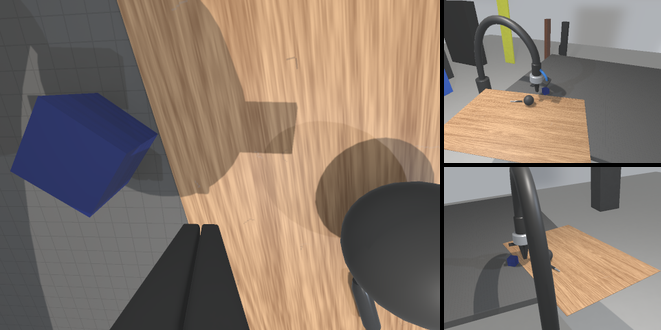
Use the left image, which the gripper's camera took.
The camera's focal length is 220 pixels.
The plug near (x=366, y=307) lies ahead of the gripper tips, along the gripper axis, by 2 centimeters.
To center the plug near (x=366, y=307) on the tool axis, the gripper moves 9 centimeters to the right and 6 centimeters down.
